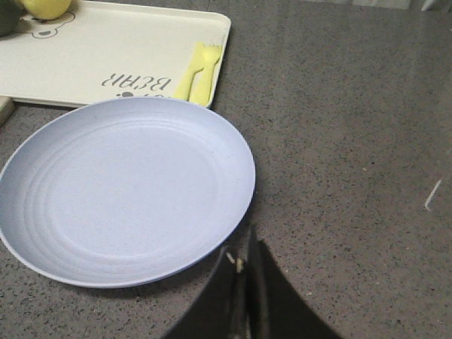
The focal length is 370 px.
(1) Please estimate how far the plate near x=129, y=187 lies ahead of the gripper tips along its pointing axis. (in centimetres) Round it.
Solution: The gripper's remaining advance to be level with the plate near x=129, y=187 is 24 centimetres.
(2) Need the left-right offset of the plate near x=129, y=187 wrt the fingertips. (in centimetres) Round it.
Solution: Taken left-right from the claw, the plate near x=129, y=187 is located 11 centimetres left.
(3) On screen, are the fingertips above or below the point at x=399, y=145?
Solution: The fingertips appear below the point at x=399, y=145 in the photo.
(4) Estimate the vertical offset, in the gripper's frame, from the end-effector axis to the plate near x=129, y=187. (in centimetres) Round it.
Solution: The up/down offset of the plate near x=129, y=187 from the tool axis, in the gripper's frame, is 7 centimetres down.
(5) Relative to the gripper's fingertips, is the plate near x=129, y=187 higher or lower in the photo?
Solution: The plate near x=129, y=187 is higher in the photo.
